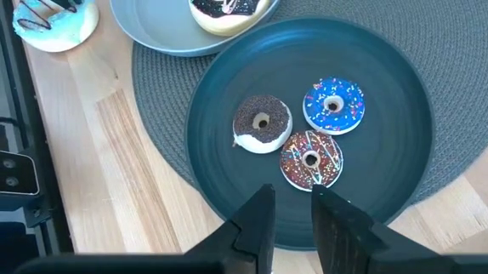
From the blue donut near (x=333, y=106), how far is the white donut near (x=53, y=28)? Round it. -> Close to 30 cm.
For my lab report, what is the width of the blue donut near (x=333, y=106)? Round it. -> Probably around 5 cm.
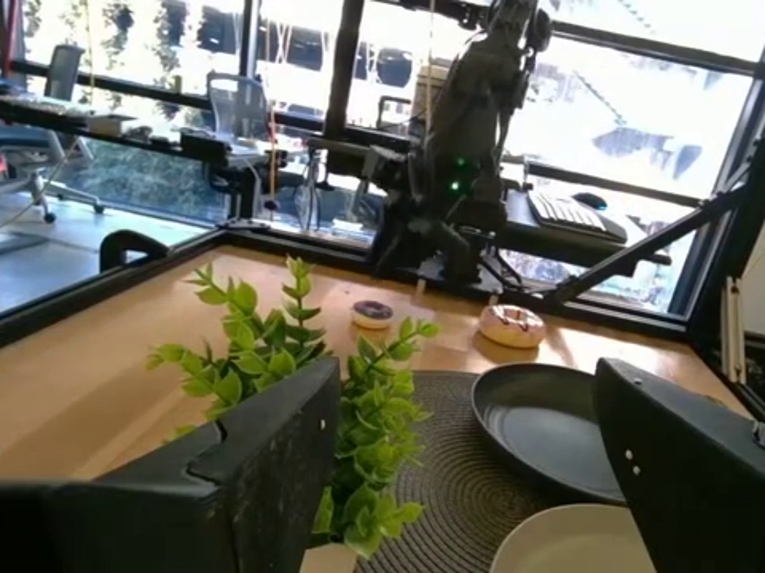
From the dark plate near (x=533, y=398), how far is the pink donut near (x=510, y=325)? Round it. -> Close to 14 cm.
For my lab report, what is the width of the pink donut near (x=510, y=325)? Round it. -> Probably around 8 cm.
